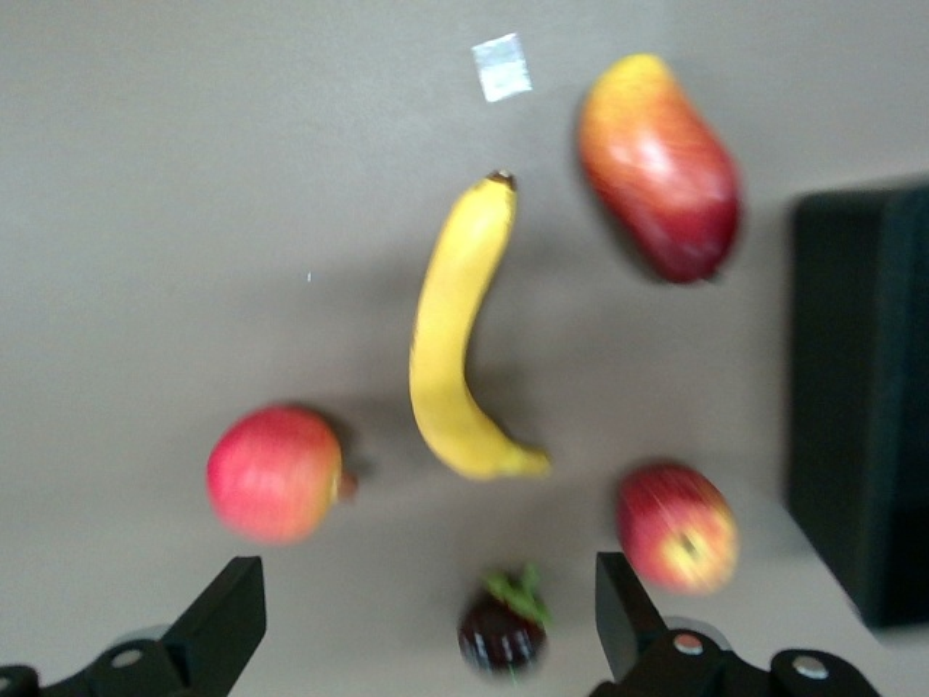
<question>Estimate the actual length of the oblong red-yellow mango-like fruit.</question>
<answer>111 millimeters.</answer>
